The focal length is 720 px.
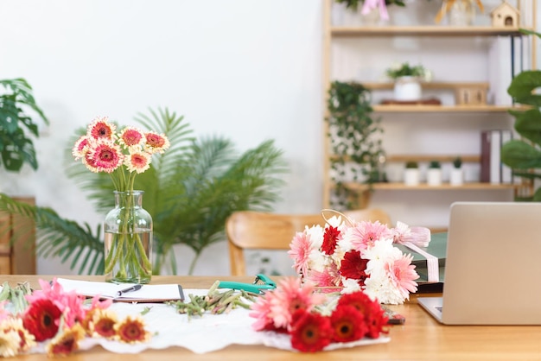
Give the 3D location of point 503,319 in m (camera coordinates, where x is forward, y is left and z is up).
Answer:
(1.21, -0.39, -0.23)

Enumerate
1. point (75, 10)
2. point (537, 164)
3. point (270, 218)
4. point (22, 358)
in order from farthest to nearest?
point (75, 10), point (537, 164), point (270, 218), point (22, 358)

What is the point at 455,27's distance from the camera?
3545mm

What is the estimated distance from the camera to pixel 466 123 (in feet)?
12.5

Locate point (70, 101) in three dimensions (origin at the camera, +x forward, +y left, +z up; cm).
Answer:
(374, 104, 41)

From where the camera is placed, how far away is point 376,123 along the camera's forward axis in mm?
3730

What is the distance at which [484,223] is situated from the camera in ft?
3.75

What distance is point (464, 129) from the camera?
381cm

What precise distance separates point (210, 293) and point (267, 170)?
7.70 feet

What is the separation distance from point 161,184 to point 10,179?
0.95 meters

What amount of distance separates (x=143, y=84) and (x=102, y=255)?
2.98 ft

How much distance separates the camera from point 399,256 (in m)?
1.36

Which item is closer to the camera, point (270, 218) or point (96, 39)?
point (270, 218)

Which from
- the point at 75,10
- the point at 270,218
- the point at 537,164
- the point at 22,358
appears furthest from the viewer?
the point at 75,10

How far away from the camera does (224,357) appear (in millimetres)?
1029

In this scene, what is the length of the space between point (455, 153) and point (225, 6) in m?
1.43

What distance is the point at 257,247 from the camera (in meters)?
2.26

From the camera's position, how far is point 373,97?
3.79m

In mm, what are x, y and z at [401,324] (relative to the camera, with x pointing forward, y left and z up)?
(1241, -226, -248)

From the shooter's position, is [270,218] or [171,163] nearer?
[270,218]

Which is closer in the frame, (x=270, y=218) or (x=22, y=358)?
(x=22, y=358)

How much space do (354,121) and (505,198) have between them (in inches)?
38.7

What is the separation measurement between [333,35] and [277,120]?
1.72 ft
